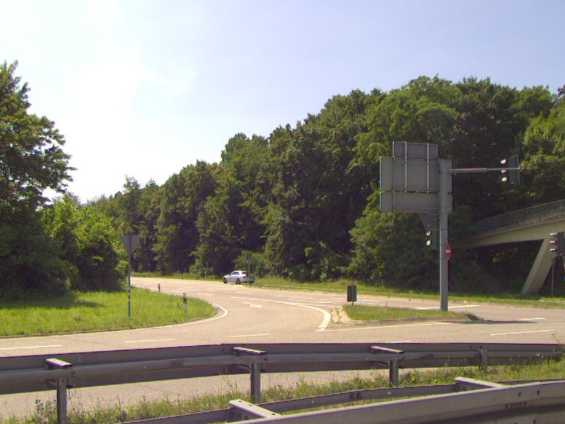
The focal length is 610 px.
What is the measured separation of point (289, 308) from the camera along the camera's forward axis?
2733cm

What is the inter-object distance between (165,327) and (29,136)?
44.1ft

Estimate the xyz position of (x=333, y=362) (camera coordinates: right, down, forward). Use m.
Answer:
(0.58, 1.69, 7.17)

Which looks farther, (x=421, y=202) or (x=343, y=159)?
(x=343, y=159)

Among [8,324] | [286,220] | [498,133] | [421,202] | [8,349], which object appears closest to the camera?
[8,349]

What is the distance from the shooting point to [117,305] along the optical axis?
23.2 metres

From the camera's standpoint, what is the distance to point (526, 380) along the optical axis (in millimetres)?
7686

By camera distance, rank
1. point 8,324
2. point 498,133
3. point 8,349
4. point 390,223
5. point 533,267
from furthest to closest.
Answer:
point 498,133 → point 390,223 → point 533,267 → point 8,324 → point 8,349

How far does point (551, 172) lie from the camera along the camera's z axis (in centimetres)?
5989

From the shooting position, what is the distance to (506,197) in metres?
57.4

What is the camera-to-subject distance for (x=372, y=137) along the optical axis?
56799 mm

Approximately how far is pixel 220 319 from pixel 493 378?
14.2 m

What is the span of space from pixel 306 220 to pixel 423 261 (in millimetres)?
16409

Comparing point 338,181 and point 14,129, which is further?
point 338,181

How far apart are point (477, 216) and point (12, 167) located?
4665 cm

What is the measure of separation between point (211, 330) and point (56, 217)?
1957 centimetres

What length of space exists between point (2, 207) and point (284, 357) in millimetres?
24738

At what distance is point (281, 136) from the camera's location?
8013 centimetres

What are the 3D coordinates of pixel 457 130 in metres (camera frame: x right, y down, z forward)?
(15.48, -6.94, 59.03)

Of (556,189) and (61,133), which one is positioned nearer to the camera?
(61,133)

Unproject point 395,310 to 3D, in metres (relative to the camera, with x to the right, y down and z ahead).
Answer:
(3.80, 3.32, 21.77)

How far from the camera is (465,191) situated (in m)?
60.4

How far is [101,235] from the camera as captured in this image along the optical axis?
35257 mm
